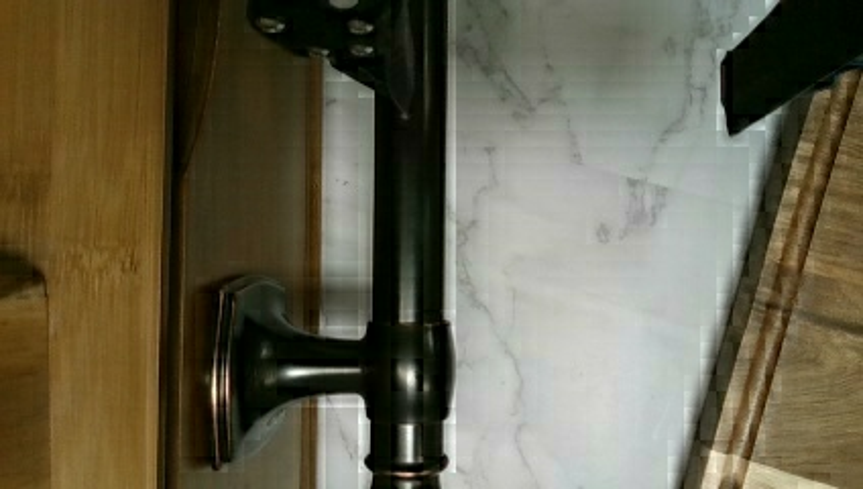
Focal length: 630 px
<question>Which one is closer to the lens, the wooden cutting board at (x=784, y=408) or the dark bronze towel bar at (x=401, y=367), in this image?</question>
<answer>The dark bronze towel bar, it seems.</answer>
